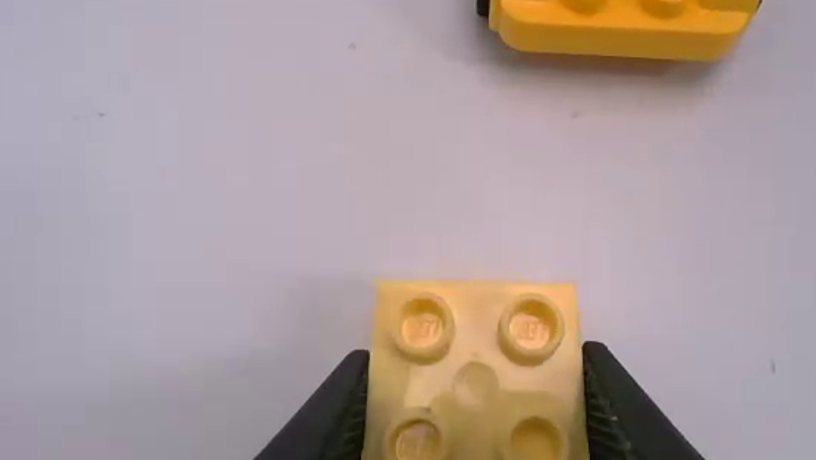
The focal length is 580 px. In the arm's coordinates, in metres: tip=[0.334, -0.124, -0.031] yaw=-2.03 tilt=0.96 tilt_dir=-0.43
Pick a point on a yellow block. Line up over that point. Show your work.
Yellow block: pixel (474, 403)
Where the gripper would land: (476, 379)
Error right in the picture ≈ 0.000 m
Error up in the picture ≈ -0.005 m
Picture right, in the arm's axes = (cos(yaw), sin(yaw)) = (cos(-2.03), sin(-2.03)) = (-0.443, -0.896)
Picture up, in the arm's axes = (-sin(yaw), cos(yaw)) = (0.896, -0.443)
Move = error right × picture right + error up × picture up = 0.000 × (-0.443, -0.896) + (-0.005) × (0.896, -0.443) = (-0.004, 0.002) m
New position = tip + move = (0.334, -0.124) + (-0.004, 0.002) = (0.330, -0.122) m
Length of the move = √((-0.004)² + 0.002²) = 0.004 m
Lined up to begin with (within 0.02 m)? 0.004 < 0.02, so yes
